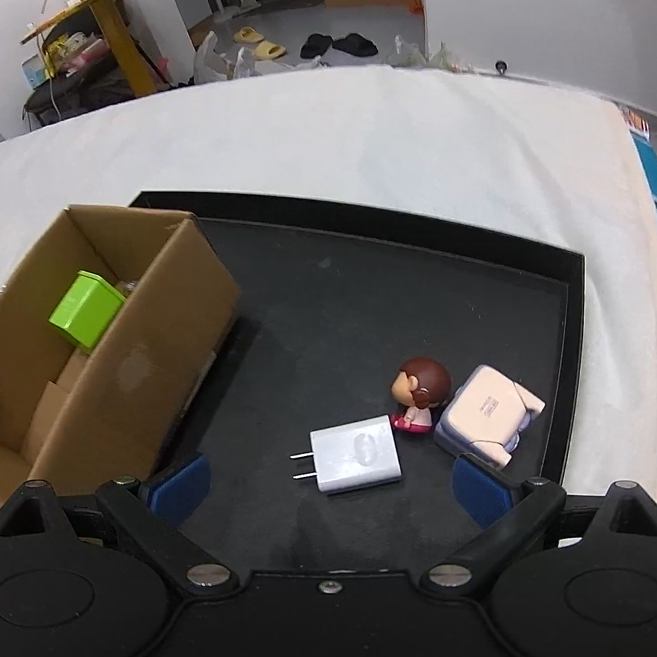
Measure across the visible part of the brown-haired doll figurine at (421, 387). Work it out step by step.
True span ≈ 4.4 cm
Endpoints: (402, 429), (434, 361)
Span in the image = √((434 − 402)² + (429 − 361)²) = 75 px
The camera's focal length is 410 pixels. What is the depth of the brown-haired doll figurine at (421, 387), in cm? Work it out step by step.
Depth = focal length × true span / span in the image = 410 × 4.4 / 75 = 24.1 cm
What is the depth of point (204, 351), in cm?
25.3
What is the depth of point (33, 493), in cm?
7.4
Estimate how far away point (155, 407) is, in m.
0.224
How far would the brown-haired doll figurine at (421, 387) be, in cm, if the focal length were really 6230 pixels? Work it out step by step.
Depth = focal length × true span / span in the image = 6230 × 4.4 / 75 = 365.5 cm
